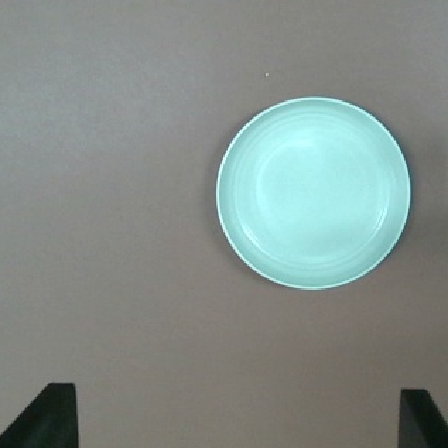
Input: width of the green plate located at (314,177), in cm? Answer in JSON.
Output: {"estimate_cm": 18.3}
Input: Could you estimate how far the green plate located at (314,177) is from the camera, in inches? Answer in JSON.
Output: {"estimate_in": 21.0}
